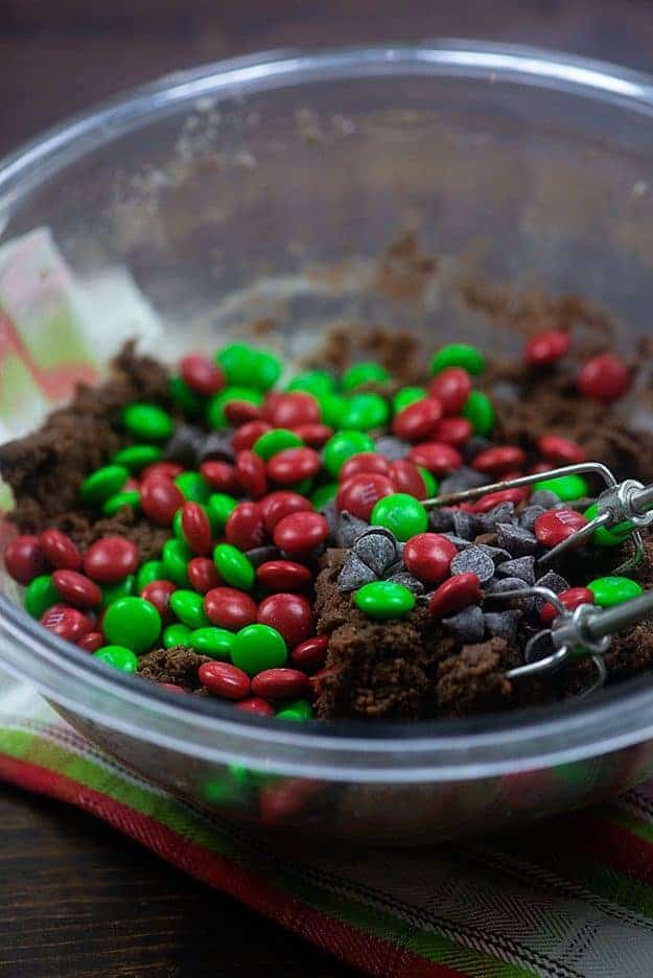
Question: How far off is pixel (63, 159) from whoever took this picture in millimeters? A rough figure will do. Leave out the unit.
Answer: 472

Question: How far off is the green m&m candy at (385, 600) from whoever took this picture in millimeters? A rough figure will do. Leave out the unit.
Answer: 365

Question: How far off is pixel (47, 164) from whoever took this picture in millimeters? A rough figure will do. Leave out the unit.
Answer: 469

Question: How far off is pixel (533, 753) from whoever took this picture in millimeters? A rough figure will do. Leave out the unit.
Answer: 335

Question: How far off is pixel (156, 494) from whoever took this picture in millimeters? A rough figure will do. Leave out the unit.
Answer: 440

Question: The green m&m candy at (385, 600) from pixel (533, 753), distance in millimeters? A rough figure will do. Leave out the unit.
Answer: 51

